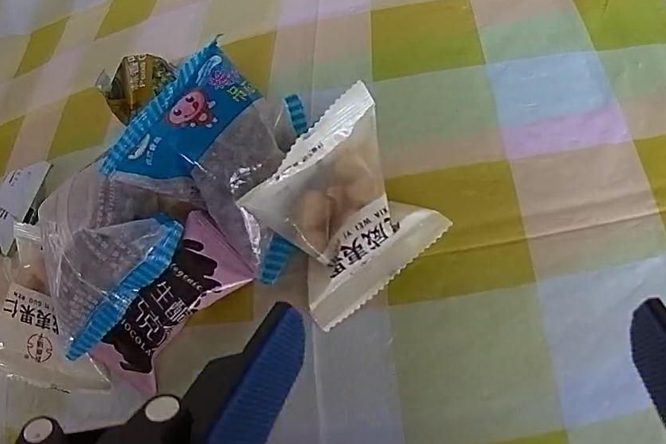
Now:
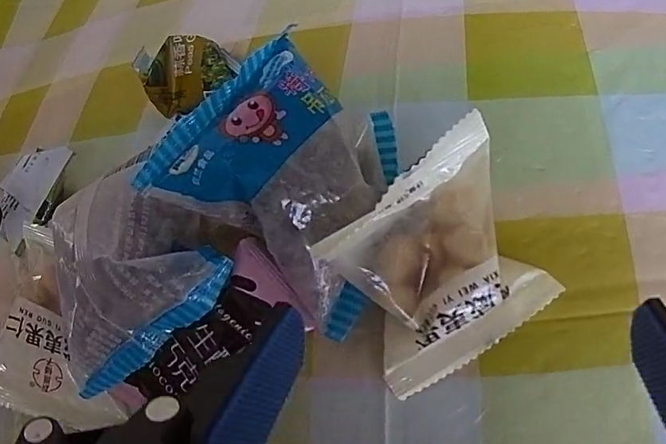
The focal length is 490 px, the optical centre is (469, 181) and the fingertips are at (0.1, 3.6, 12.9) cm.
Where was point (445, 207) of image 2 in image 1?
[344, 163]
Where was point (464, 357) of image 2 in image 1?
[372, 288]
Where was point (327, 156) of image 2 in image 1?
[248, 132]
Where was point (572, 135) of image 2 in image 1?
[462, 99]
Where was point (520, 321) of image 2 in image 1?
[416, 253]
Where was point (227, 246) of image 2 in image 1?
[178, 215]
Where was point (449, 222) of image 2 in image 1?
[349, 175]
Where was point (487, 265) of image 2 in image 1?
[377, 202]
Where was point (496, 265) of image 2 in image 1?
[385, 202]
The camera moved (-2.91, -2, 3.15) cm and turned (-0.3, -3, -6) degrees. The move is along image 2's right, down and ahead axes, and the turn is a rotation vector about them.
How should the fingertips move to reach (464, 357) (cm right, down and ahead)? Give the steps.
Same point in image 1: (372, 288)
Lens distortion: small
Corrected for the turn = (372, 288) rotated by (0.3, 3, 6) degrees = (388, 275)
Shift in y = 275 - 357 = -82 px
Pixels from centre = 275 - 181 = 94 px
Depth = (focal length * move down - pixels from centre * move ahead) / shift = (490 * (-2) - 94 * 3.15) / (-82) = (-980 - 296.1) / (-82) = -1276.1 / (-82) = 15.6 cm
Right of the camera ~ -0.2 cm
Down from the camera ~ 5.9 cm
From the fingertips = (right, down, depth) - fingertips = (-0.2, 5.9, 15.6) - (0.1, 3.6, 12.9) = (-0.3, 2.3, 2.7) cm
Between the fingers? no
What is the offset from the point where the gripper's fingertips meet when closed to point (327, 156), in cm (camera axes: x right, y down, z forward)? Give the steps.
Same point in image 1: (248, 132)
Lens distortion: too large to triangulate
Depth ~ 14.6 cm
Right of the camera ~ -4.4 cm
Down from the camera ~ -0.8 cm
From the fingertips = (right, down, depth) - fingertips = (-4.4, -0.8, 14.6) - (0.1, 3.6, 12.9) = (-4.5, -4.4, 1.7) cm
Between the fingers? no
